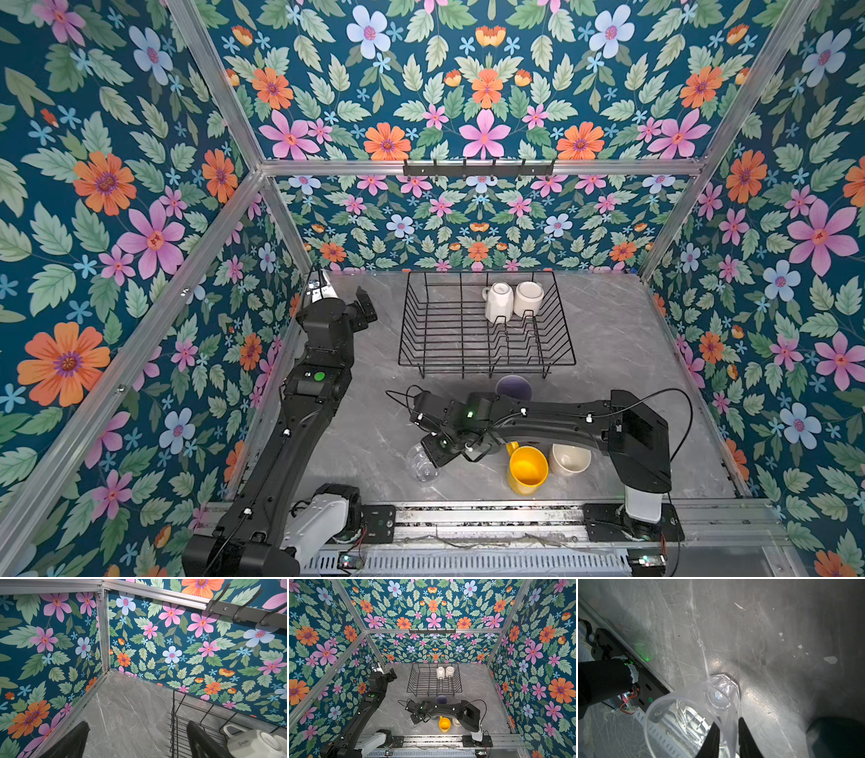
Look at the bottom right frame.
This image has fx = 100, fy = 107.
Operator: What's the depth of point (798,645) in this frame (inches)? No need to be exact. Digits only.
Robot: 5
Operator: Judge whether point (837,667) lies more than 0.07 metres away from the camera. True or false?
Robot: True.
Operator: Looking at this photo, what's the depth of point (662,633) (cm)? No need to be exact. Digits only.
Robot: 17
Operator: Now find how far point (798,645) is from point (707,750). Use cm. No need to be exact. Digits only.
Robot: 14
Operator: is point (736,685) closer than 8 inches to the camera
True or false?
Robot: True.
